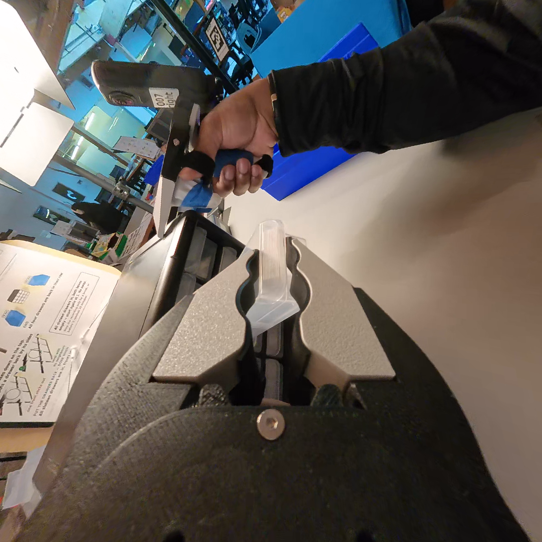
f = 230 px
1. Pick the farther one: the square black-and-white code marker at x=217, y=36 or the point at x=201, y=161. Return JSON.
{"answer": "square black-and-white code marker at x=217, y=36"}
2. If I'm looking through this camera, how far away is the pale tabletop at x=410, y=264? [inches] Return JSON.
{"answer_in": 11.1}
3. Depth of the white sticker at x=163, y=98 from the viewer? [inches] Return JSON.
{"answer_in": 10.2}
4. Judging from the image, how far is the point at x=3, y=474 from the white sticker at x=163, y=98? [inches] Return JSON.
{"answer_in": 164.8}
